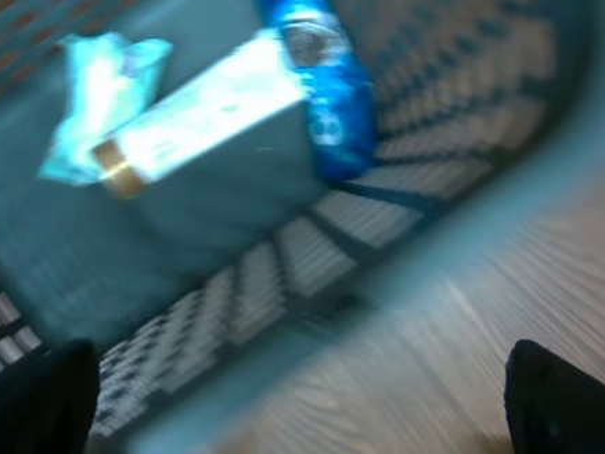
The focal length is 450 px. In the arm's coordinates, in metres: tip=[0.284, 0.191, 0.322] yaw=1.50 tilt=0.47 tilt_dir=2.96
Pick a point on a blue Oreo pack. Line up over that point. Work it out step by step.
Blue Oreo pack: pixel (292, 4)
Going straight down, the gripper lands at: (279, 270)
Offset right in the image ≈ 0.011 m
Offset up in the image ≈ 0.197 m
Image right, in the arm's axes = (cos(yaw), sin(yaw)) = (cos(1.50), sin(1.50)) = (0.071, 0.997)
Image up, in the arm's axes = (-sin(yaw), cos(yaw)) = (-0.997, 0.071)
Move = offset right × image right + offset up × image up = 0.011 × (0.071, 0.997) + 0.197 × (-0.997, 0.071) = (-0.196, 0.025) m
Goal = tip + move = (0.284, 0.191) + (-0.196, 0.025) = (0.088, 0.216) m
Length of the move = √((-0.196)² + 0.025²) = 0.198 m
Lined up already (within 0.02 m)? 0.198 ≥ 0.02, so no
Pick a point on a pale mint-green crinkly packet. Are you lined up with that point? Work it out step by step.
Pale mint-green crinkly packet: pixel (115, 67)
Going straight down, the gripper lands at: (279, 270)
Offset right in the image ≈ -0.132 m
Offset up in the image ≈ 0.148 m
Image right, in the arm's axes = (cos(yaw), sin(yaw)) = (cos(1.50), sin(1.50)) = (0.071, 0.997)
Image up, in the arm's axes = (-sin(yaw), cos(yaw)) = (-0.997, 0.071)
Move = offset right × image right + offset up × image up = -0.132 × (0.071, 0.997) + 0.148 × (-0.997, 0.071) = (-0.157, -0.121) m
Goal = tip + move = (0.284, 0.191) + (-0.157, -0.121) = (0.127, 0.070) m
Length of the move = √((-0.157)² + (-0.121)²) = 0.198 m
Lined up (within 0.02 m)? 0.198 ≥ 0.02, so no
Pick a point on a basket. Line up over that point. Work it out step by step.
Basket: pixel (13, 265)
Going straight down, the gripper lands at: (279, 270)
Offset right in the image ≈ -0.230 m
Offset up in the image ≈ -0.016 m
Image right, in the arm's axes = (cos(yaw), sin(yaw)) = (cos(1.50), sin(1.50)) = (0.071, 0.997)
Image up, in the arm's axes = (-sin(yaw), cos(yaw)) = (-0.997, 0.071)
Move = offset right × image right + offset up × image up = -0.230 × (0.071, 0.997) + (-0.016) × (-0.997, 0.071) = (0.000, -0.230) m
Goal = tip + move = (0.284, 0.191) + (0.000, -0.230) = (0.284, -0.039) m
Length of the move = √(0.000² + (-0.230)²) = 0.230 m
Lined up already (within 0.02 m)? 0.230 ≥ 0.02, so no
